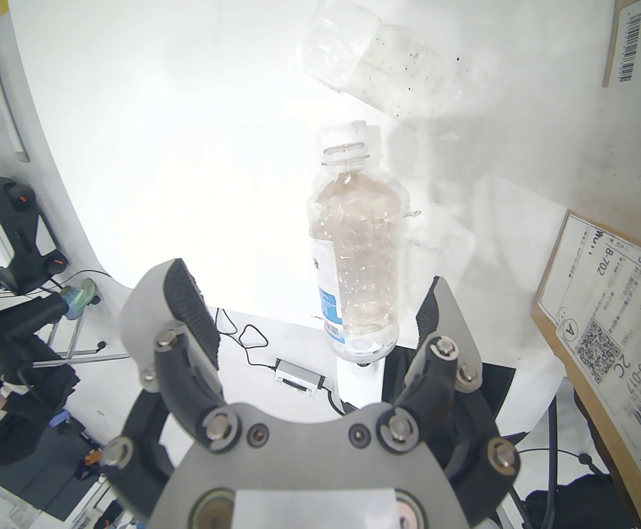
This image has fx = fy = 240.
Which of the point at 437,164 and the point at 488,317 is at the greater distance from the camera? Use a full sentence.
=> Out of the point at 437,164 and the point at 488,317, the one further from the camera is the point at 488,317.
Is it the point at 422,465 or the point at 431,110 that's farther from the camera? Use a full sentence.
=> Of the point at 422,465 and the point at 431,110, the more distant from the viewpoint is the point at 431,110.
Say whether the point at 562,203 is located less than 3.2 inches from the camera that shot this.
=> no
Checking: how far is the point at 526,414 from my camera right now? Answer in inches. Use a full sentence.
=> The depth of the point at 526,414 is 24.5 inches.
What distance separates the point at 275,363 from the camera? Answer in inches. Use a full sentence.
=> In camera coordinates, the point at 275,363 has a depth of 53.9 inches.
